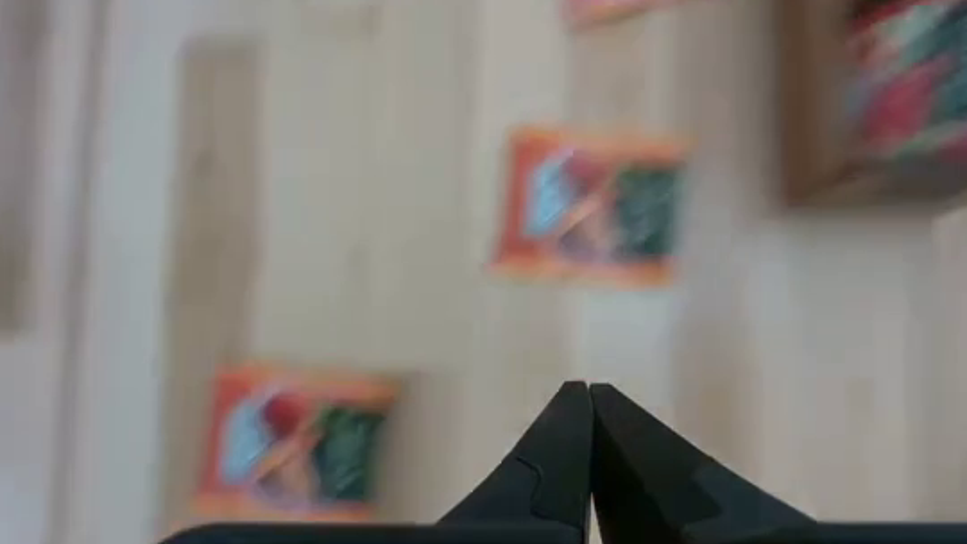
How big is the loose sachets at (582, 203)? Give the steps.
True size: about 7.6 cm
Opposite edges: (504, 193), (674, 216)
Size in pixels = sqrt((674 - 504)^2 + (216 - 193)^2) = 172 px
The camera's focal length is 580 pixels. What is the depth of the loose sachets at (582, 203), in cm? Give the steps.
Distance = focal length * true size / size in pixels = 580 * 7.6 / 172 = 25.6 cm
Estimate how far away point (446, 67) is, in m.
0.263
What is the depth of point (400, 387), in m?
0.252
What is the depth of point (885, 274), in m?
0.257
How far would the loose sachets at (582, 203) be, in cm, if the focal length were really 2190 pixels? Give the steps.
Distance = focal length * true size / size in pixels = 2190 * 7.6 / 172 = 96.8 cm
